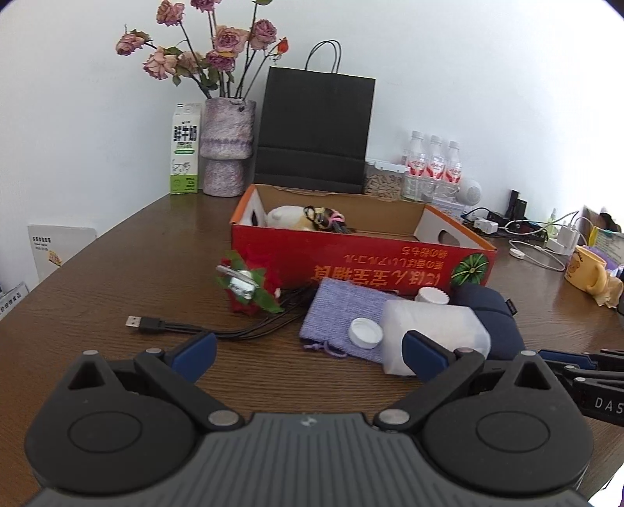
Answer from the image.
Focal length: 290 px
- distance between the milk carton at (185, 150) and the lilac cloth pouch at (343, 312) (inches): 23.6
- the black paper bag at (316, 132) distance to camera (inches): 24.8
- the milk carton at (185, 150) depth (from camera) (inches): 25.2
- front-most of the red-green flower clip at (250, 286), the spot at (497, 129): red-green flower clip at (250, 286)
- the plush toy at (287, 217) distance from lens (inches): 17.0
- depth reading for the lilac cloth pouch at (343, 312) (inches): 10.5
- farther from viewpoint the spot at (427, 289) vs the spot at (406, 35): spot at (406, 35)
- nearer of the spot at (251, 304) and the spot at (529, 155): spot at (251, 304)
